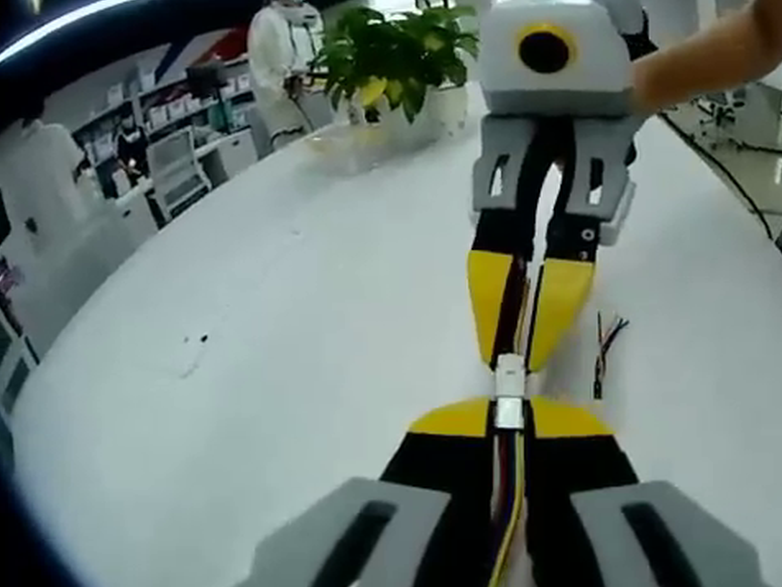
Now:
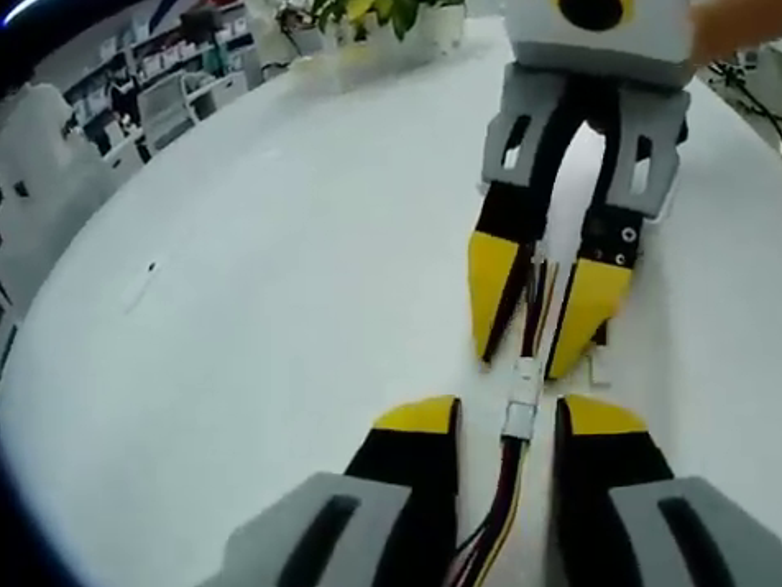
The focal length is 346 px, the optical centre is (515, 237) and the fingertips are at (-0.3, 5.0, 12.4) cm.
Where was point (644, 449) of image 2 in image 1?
[609, 454]
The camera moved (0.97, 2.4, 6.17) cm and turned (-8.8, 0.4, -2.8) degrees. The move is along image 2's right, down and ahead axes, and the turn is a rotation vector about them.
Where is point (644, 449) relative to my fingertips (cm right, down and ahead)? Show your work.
In image 1: (609, 454)
Lens distortion: too large to triangulate
Estimated depth ≈ 7.0 cm
Right of the camera ≈ 3.2 cm
Down from the camera ≈ 5.3 cm
From the fingertips = (right, down, depth) - fingertips = (3.2, 5.3, 7.0) - (-0.3, 5.0, 12.4) = (3.5, 0.3, -5.4) cm
Would closing now pinch that exact spot? no
